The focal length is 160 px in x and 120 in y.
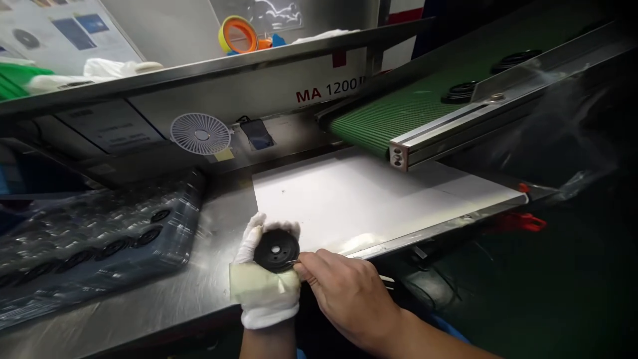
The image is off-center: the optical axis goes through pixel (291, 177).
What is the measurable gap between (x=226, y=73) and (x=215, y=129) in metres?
0.213

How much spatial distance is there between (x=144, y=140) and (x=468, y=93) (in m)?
0.924

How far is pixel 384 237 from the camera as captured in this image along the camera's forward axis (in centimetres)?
30.7

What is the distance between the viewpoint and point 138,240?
0.351 metres

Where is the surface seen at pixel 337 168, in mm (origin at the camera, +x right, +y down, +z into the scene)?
(161, -40, 548)

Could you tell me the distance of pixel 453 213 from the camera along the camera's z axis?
0.323 m

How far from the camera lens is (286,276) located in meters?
0.191

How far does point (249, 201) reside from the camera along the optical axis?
484 millimetres

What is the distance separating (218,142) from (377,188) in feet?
1.595

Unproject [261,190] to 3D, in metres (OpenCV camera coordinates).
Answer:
(-0.104, 0.060, 0.525)

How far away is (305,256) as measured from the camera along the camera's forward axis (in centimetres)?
19.5

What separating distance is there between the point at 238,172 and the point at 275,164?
0.914 ft

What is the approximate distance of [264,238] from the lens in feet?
0.762

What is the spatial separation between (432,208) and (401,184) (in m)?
0.105

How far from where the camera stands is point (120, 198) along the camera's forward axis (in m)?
0.555

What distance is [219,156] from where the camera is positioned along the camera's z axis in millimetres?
629

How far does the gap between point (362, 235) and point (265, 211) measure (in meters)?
0.249

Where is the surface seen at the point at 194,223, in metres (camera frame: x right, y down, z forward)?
(-0.278, 0.175, 0.444)
